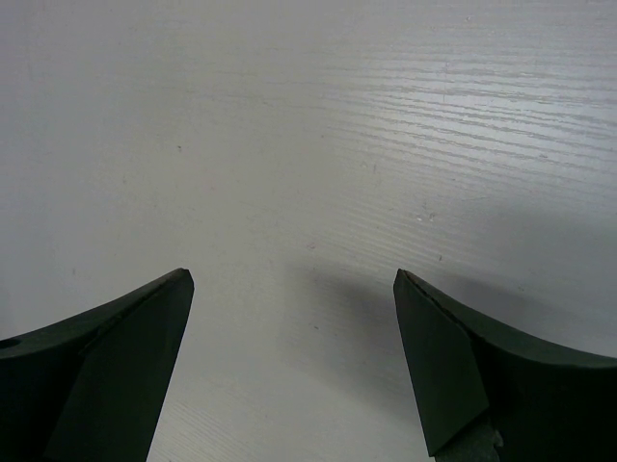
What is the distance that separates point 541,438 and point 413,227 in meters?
0.15

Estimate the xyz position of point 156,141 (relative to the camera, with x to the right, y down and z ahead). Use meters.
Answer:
(-0.117, -0.073, 0.290)

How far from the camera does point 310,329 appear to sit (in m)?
0.24

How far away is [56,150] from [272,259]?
25.8 centimetres

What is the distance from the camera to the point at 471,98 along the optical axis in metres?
0.18

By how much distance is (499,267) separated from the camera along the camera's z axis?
0.614 feet

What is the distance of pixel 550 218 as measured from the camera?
174 millimetres

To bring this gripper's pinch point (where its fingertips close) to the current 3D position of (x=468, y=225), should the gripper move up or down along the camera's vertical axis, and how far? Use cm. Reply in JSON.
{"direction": "up", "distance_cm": 2.2}

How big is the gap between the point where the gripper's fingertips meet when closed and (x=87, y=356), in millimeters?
82

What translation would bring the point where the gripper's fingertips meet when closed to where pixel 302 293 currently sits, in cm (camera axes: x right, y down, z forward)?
(0.2, 2.0, 9.5)

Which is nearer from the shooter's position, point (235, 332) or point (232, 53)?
point (232, 53)

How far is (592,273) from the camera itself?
16.9 cm

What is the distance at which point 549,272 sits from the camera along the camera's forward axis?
177 millimetres

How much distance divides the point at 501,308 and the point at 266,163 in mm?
160

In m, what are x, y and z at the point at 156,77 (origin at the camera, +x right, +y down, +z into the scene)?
(-0.114, -0.120, 0.281)

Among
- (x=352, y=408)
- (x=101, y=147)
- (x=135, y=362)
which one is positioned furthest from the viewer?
(x=101, y=147)

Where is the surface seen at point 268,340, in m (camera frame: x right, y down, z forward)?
(-0.028, 0.072, 0.263)

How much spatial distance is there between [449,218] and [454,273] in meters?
0.03

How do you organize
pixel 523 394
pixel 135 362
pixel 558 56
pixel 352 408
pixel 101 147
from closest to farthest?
pixel 523 394 < pixel 135 362 < pixel 558 56 < pixel 352 408 < pixel 101 147

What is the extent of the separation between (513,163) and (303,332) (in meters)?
0.16

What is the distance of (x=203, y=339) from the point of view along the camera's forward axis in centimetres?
29.3

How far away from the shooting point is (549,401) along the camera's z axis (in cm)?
5.6

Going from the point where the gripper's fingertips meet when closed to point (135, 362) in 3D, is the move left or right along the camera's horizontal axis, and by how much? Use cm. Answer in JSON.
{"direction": "left", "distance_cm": 4.1}

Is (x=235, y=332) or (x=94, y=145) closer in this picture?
(x=235, y=332)

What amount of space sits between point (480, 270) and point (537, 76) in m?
0.09

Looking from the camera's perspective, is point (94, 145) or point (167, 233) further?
point (94, 145)

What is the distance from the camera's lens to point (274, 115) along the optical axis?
0.24 metres
